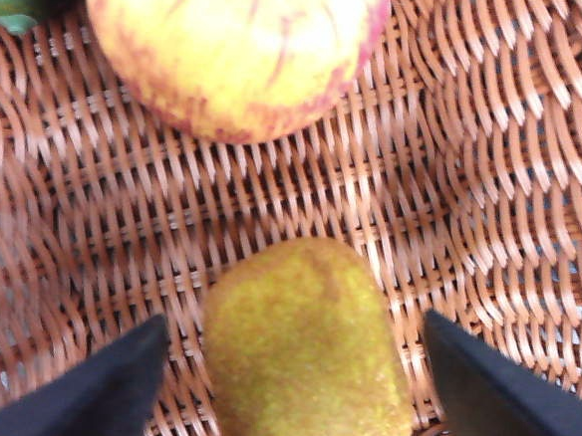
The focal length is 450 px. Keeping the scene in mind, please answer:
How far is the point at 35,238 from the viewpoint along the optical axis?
0.457 feet

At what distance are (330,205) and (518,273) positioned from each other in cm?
6.4

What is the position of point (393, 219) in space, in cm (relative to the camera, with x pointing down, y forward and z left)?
(0.1, 15.9, -3.6)

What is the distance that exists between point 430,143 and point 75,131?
0.118 m

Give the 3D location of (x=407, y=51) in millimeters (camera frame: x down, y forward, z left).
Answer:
(-58, 157, -40)

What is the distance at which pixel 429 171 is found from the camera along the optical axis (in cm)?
16.0

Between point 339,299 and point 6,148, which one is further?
point 6,148

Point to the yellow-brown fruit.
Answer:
(305, 343)

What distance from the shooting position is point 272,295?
0.109 meters

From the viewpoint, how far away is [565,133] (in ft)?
0.394

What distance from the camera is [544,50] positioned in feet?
0.392

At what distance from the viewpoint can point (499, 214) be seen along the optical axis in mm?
143

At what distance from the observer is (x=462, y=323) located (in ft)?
0.531

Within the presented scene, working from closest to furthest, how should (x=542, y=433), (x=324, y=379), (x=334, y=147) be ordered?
(x=542, y=433) → (x=324, y=379) → (x=334, y=147)

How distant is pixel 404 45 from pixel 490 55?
0.033m

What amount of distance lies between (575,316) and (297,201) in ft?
0.297

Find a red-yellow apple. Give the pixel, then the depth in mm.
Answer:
[240, 46], 88 mm

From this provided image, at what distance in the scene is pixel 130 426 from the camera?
3.98 inches

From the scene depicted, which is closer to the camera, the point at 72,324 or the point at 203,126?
the point at 203,126
